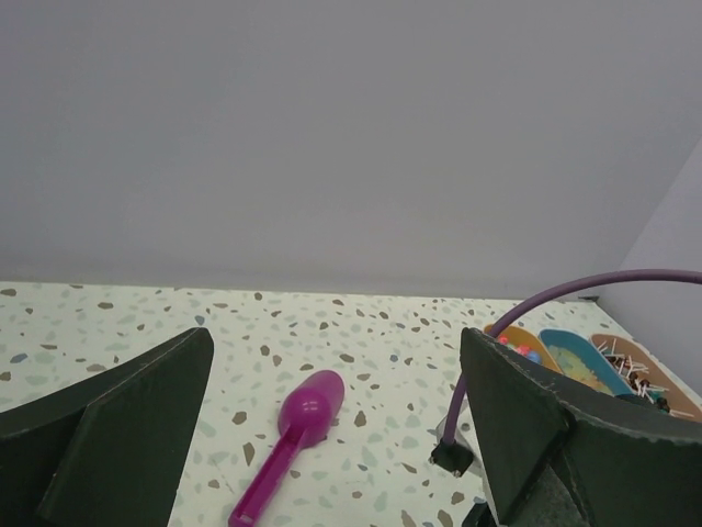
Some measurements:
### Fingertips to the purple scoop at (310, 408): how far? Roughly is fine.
34 cm

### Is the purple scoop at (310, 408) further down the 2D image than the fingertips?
yes

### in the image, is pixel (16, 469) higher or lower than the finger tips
lower

